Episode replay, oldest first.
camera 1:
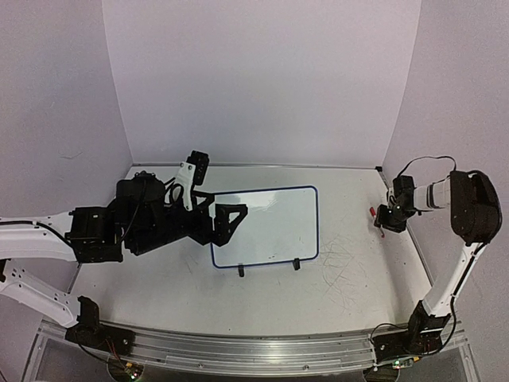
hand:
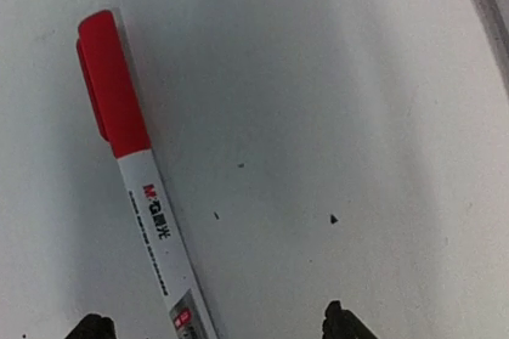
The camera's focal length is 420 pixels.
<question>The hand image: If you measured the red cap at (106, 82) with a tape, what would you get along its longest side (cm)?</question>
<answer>4</answer>
